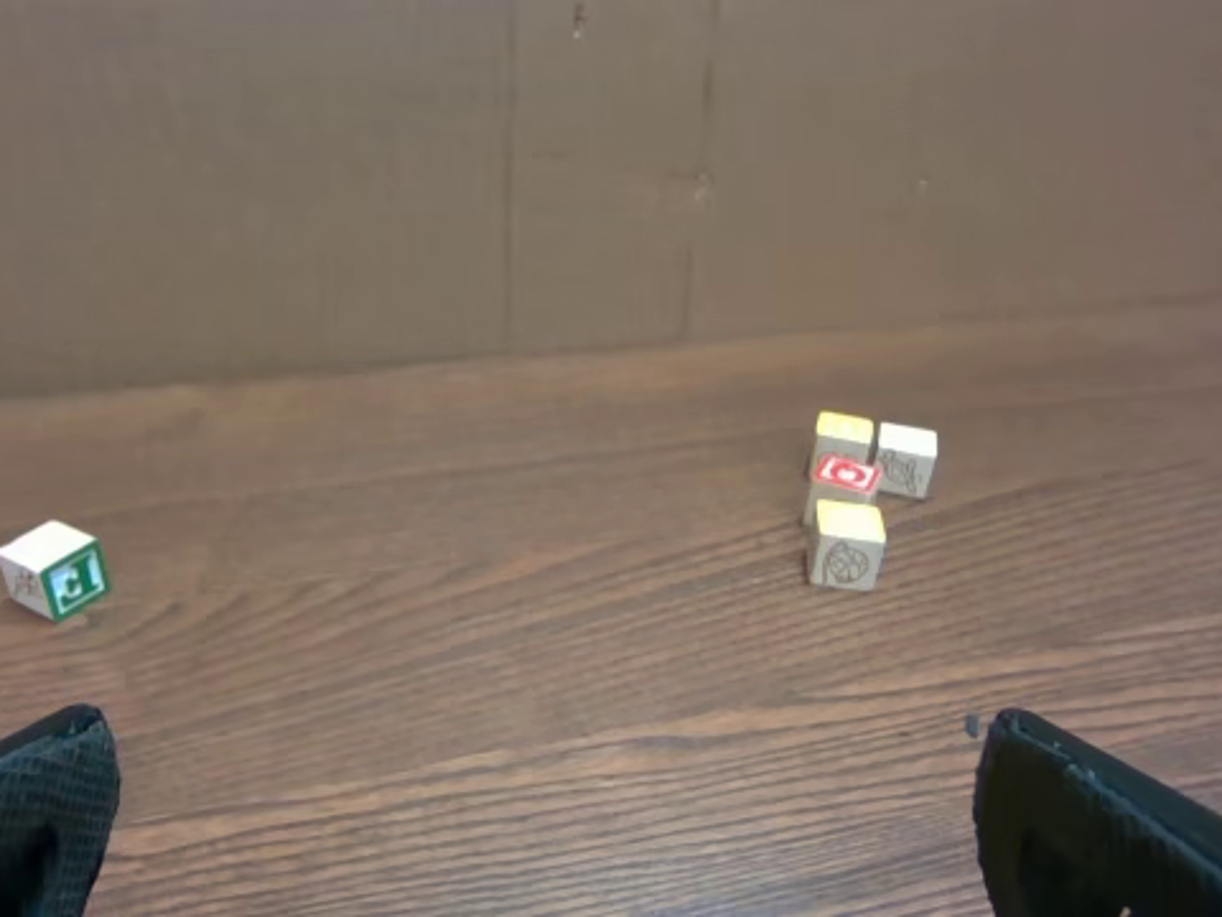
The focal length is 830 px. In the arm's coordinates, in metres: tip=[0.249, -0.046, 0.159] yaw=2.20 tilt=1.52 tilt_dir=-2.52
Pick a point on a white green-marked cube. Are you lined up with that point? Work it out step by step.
White green-marked cube: at (54, 569)
Going straight down, the gripper lands: below the image
Gap right in the image ≈ -0.202 m
Gap up in the image ≈ 0.219 m
Image right, in the arm's axes = (cos(yaw), sin(yaw)) = (cos(2.20), sin(2.20)) = (-0.589, 0.808)
Image up, in the arm's axes = (-sin(yaw), cos(yaw)) = (-0.808, -0.589)
Move = gap right * image right + gap up * image up = -0.202 * (-0.589, 0.808) + 0.219 * (-0.808, -0.589) = (-0.058, -0.292) m
New position = tip + move = (0.249, -0.046) + (-0.058, -0.292) = (0.191, -0.338) m
Distance to move = sqrt((-0.058)^2 + (-0.292)^2) = 0.298 m
Lined up (within 0.02 m)? 0.298 >= 0.02, so no
